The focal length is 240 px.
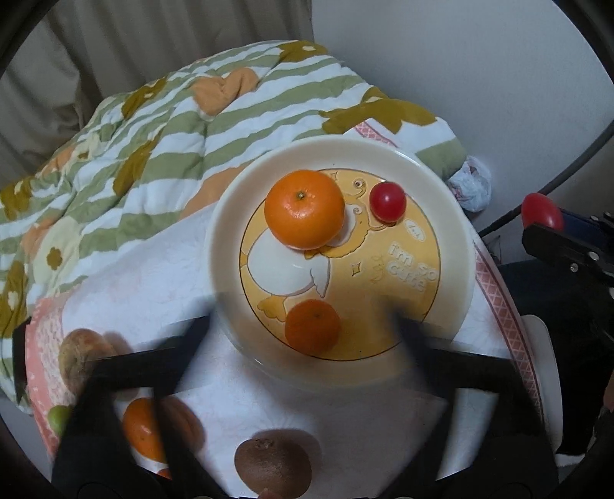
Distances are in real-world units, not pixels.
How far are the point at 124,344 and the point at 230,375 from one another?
11.6cm

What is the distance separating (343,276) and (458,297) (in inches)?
3.52

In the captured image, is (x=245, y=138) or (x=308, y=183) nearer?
(x=308, y=183)

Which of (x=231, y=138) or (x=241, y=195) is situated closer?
(x=241, y=195)

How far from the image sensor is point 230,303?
0.151 metres

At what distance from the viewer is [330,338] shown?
0.467 ft

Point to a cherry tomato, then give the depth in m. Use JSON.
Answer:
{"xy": [388, 200], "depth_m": 0.174}

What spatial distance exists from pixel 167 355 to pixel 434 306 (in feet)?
0.563

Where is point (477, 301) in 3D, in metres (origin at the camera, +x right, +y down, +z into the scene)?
(0.150, 0.058, 0.160)

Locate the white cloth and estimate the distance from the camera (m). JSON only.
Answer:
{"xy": [146, 276], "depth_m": 0.187}

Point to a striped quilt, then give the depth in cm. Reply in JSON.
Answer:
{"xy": [192, 115], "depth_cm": 50.8}

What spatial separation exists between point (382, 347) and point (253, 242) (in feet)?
0.422

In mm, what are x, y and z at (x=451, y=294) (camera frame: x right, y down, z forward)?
(108, 44, 147)

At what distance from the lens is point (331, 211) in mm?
156

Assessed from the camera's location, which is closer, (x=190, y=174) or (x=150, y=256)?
(x=150, y=256)

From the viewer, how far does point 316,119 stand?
1.453 feet

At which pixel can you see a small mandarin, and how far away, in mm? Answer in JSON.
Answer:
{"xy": [313, 326], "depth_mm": 140}

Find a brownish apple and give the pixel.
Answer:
[79, 355]

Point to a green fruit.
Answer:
(60, 418)

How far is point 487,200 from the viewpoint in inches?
20.39

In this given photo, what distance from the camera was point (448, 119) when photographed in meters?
0.556

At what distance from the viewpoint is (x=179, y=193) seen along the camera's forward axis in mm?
437

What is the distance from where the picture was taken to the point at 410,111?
375 millimetres
